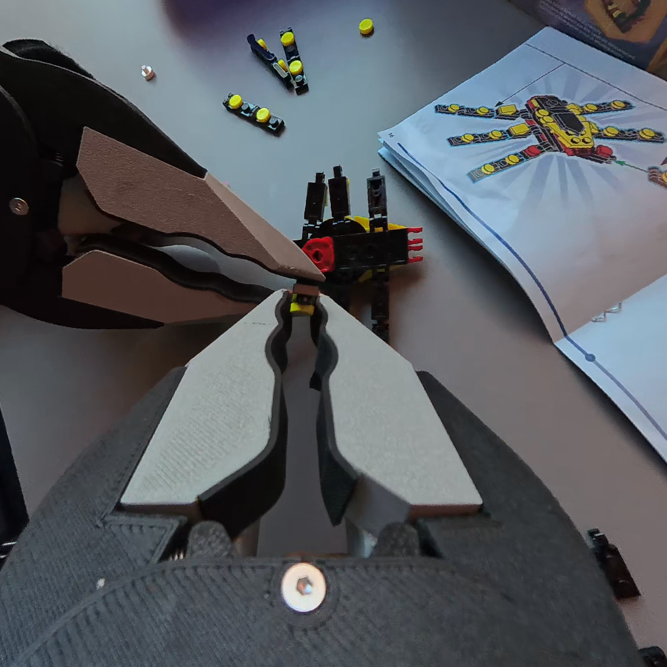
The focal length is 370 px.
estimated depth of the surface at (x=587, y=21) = 0.180 meters
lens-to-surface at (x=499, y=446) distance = 0.079 meters
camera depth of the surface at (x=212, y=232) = 0.136 meters
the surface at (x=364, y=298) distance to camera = 0.184 meters
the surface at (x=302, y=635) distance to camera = 0.045 meters
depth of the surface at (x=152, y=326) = 0.150 meters
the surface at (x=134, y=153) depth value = 0.120 meters
